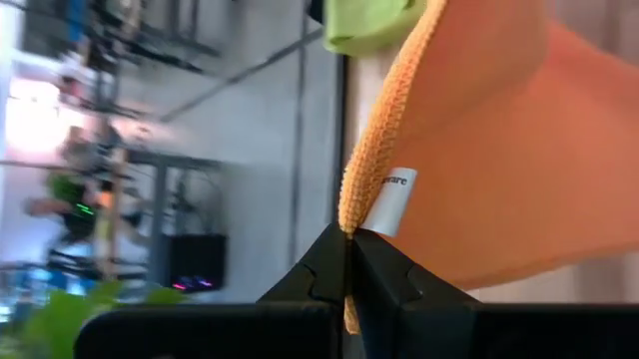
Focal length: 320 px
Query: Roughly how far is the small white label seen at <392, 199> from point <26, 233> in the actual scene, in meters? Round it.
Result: Just about 4.17 m.
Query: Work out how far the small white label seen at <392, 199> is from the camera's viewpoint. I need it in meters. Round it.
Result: The camera is 0.10 m from the small white label seen at <392, 199>.
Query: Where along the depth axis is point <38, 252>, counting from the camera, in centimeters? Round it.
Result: 310 cm.
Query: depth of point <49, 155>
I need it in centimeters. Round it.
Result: About 331 cm.
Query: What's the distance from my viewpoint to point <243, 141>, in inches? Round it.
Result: 111 in, roughly.
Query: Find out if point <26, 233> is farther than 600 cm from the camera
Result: No.
